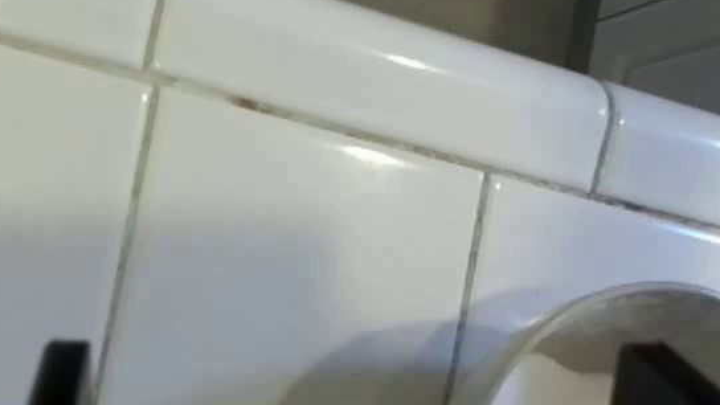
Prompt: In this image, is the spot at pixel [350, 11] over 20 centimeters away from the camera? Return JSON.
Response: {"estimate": true}

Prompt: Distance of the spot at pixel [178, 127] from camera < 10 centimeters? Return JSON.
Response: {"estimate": false}

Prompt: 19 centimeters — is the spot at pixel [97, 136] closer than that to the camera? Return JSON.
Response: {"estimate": false}

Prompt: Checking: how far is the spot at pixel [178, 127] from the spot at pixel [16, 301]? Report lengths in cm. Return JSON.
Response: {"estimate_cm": 6.7}

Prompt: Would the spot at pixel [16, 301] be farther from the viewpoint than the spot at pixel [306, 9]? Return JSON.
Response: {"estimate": false}

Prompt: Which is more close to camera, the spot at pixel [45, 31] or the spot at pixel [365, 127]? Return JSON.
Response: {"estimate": "spot at pixel [45, 31]"}

